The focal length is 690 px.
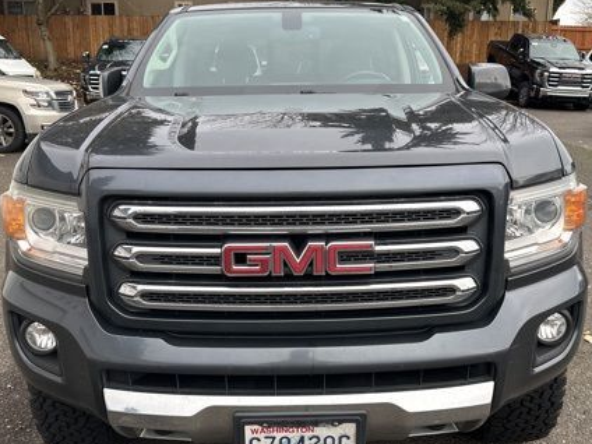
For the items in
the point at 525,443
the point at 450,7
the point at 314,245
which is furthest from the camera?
the point at 450,7

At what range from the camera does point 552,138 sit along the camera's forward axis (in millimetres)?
2381

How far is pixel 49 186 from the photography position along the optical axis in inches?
87.6

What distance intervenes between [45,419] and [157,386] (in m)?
0.78

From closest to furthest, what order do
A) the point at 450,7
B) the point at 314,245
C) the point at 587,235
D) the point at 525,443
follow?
1. the point at 314,245
2. the point at 525,443
3. the point at 587,235
4. the point at 450,7

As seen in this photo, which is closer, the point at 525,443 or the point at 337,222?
the point at 337,222

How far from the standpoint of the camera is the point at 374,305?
6.92ft

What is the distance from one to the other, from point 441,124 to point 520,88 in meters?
18.2

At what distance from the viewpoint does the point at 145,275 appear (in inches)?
83.6

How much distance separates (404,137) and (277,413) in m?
0.96

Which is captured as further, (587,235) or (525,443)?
(587,235)

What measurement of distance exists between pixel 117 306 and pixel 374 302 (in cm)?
80

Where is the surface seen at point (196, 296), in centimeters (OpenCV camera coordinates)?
(-31, 23, 211)

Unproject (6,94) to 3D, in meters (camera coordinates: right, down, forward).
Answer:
(-4.69, -2.07, 11.20)

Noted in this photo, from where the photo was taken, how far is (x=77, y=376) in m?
2.15

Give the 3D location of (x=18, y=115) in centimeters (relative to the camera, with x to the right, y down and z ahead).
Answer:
(-451, -174, 1125)

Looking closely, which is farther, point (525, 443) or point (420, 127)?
point (525, 443)

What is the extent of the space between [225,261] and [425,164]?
666mm

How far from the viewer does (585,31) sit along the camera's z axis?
28570mm

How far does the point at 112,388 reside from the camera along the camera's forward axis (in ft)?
6.90

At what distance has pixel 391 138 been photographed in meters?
2.23

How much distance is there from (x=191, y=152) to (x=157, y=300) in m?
0.47

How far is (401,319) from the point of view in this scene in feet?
6.96
